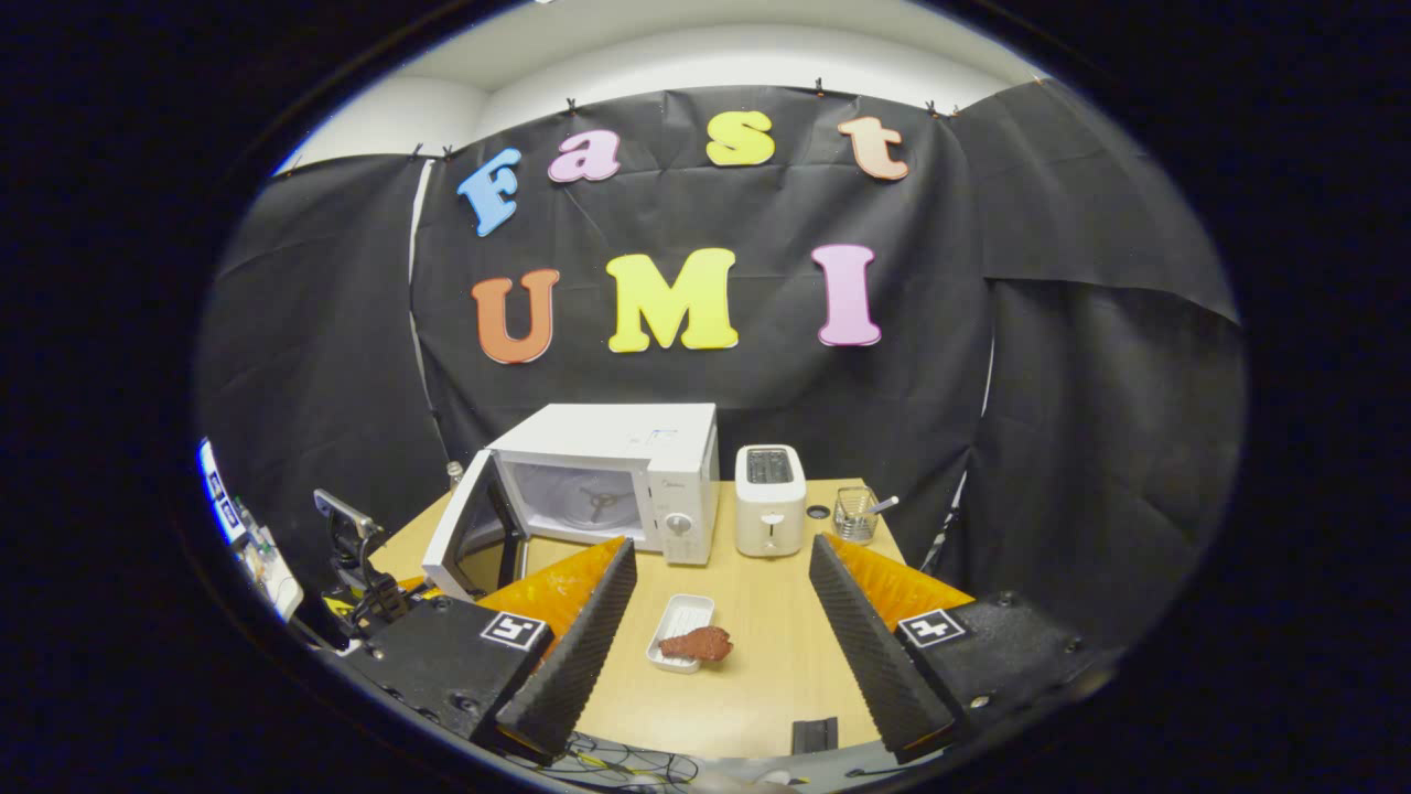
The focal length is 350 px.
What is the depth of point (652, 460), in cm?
53.3
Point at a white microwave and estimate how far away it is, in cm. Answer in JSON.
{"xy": [604, 459], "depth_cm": 54.6}
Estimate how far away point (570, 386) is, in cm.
100.2
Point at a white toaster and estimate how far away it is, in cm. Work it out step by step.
Location: (772, 489)
Edge pixels: (736, 500), (804, 500)
Size in pixels = 804 − 736 = 68 px
Physical size ≈ 11.7 cm
Depth = focal length × physical size / size in pixels = 350 × 11.7 / 68 = 60.2 cm
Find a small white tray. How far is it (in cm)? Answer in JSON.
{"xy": [688, 613], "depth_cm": 47.3}
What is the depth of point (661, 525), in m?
0.553
